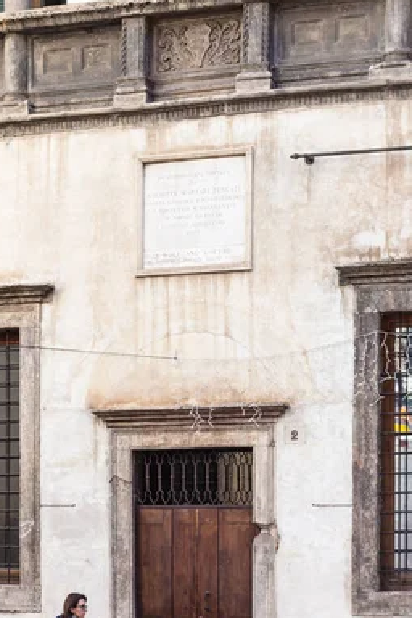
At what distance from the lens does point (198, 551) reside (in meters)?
14.7

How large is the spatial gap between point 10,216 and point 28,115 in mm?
875

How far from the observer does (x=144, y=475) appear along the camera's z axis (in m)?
15.0

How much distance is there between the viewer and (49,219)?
15.4m

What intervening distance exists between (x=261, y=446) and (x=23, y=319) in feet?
8.00

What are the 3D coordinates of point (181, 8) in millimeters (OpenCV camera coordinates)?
(-206, -2483, 15072)

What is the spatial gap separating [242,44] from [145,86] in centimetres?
88

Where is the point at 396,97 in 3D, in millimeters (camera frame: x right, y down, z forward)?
(1490, -1654, 14215)

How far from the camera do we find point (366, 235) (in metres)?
14.2

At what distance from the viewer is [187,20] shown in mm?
15219

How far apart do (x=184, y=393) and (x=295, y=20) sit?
3168 mm

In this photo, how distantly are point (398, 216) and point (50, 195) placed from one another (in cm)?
310

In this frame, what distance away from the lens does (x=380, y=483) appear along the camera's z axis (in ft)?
46.2

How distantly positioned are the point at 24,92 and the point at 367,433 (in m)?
4.28

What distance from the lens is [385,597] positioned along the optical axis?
13885 millimetres

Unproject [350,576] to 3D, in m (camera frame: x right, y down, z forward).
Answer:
(1.11, 2.07, 14.02)

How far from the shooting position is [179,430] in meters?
14.7

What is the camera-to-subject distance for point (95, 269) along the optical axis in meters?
15.2
